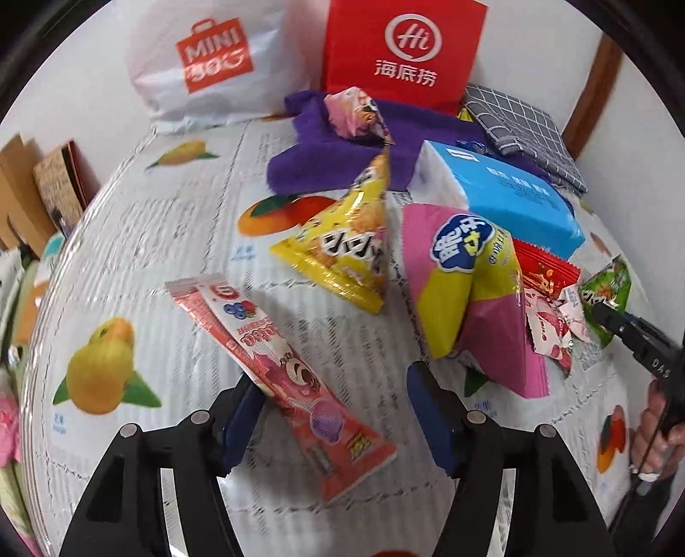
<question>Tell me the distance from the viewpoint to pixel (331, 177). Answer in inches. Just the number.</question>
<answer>7.8</answer>
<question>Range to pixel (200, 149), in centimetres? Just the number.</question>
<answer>23.4</answer>
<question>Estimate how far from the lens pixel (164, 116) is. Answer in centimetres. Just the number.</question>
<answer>24.2</answer>
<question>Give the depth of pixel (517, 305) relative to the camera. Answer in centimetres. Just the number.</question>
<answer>10.1</answer>
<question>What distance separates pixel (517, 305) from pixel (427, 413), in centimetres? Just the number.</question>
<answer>6.5</answer>
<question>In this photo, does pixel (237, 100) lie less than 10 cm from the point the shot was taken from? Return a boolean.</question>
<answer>false</answer>
